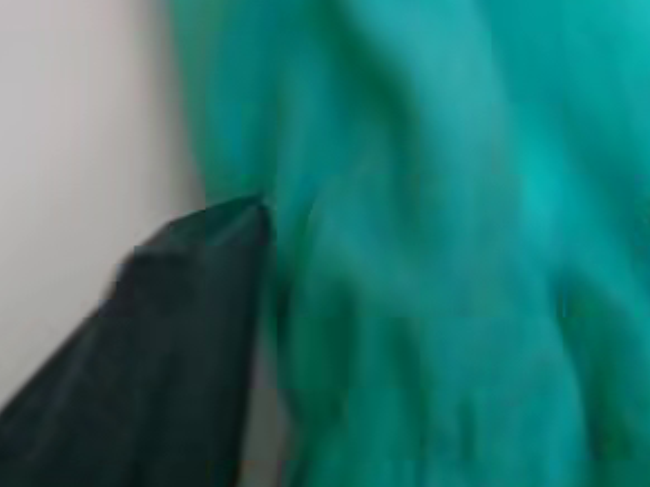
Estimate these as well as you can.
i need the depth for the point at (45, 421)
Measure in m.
Roughly 0.070 meters.
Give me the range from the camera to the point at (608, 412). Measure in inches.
Somewhere near 4.1 inches.
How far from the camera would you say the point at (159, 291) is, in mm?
That's 77 millimeters.
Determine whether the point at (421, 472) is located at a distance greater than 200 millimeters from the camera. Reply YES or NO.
NO.
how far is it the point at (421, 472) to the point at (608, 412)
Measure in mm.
Straight line: 24 millimeters.
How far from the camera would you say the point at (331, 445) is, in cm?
Around 9.9 centimeters.
